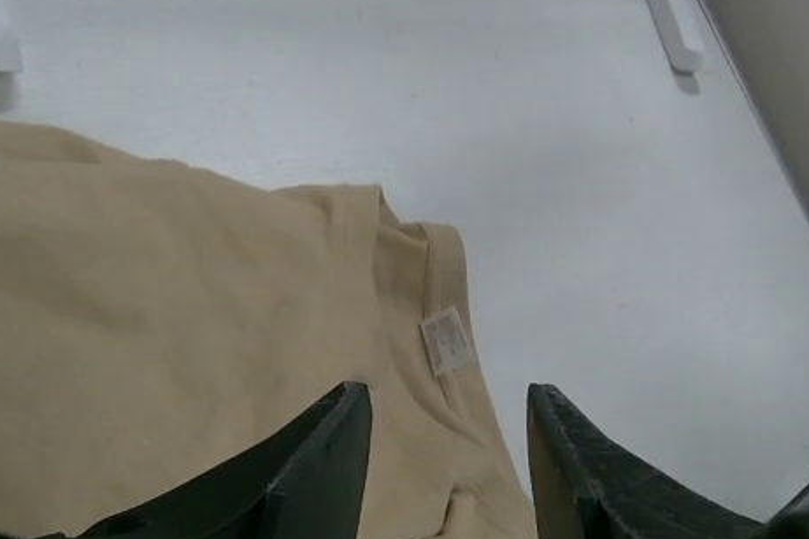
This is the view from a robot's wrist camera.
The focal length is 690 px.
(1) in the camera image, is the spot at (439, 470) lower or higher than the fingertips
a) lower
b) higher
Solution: a
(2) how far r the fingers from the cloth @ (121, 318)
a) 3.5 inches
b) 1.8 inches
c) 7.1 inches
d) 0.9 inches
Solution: c
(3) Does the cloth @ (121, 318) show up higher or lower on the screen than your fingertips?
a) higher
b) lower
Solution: a
